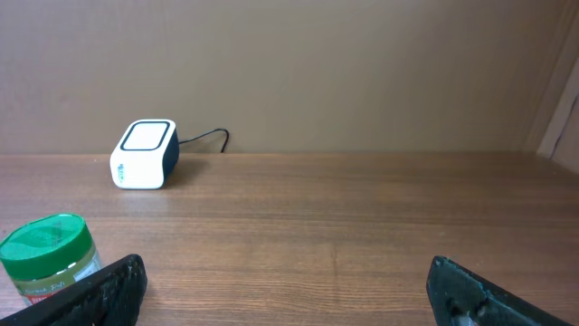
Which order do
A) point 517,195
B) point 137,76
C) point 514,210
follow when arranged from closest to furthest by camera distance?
point 514,210, point 517,195, point 137,76

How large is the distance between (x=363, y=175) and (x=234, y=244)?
0.281 m

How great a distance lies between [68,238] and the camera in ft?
0.867

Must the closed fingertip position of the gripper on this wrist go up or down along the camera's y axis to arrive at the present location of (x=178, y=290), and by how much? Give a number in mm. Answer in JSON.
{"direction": "down", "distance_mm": 103}

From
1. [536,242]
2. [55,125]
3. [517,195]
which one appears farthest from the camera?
[55,125]

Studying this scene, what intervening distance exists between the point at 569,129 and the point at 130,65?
0.885 meters

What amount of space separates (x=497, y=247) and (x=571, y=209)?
7.41 inches

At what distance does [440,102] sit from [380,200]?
28.1 cm

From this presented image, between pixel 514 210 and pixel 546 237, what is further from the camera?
pixel 514 210

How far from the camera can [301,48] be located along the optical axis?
0.560m

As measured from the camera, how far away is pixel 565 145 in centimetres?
59.0

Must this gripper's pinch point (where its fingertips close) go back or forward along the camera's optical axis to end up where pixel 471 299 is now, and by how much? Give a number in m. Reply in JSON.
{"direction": "back", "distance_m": 0.022}

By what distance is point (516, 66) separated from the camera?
570 mm

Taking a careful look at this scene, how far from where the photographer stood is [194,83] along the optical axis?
591mm

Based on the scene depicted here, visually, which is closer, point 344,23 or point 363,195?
point 363,195

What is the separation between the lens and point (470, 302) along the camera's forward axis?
0.239ft

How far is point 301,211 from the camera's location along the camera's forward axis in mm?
446

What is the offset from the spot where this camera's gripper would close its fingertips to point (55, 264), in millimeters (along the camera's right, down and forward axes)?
(-202, 55, 159)

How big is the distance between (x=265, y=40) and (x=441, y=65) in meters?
0.346

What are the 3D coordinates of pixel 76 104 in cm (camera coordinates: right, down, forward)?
(-44.1, -12.1, 61.0)

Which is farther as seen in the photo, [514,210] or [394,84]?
[394,84]

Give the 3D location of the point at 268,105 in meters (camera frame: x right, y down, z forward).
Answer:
(-0.038, -0.117, 0.608)

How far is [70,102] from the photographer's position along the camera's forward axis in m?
0.608

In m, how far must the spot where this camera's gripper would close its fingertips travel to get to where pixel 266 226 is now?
0.324

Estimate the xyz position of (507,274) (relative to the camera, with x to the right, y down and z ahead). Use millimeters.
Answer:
(254, 129, 333)

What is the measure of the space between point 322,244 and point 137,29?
512 mm

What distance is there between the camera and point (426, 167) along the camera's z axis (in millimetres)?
574
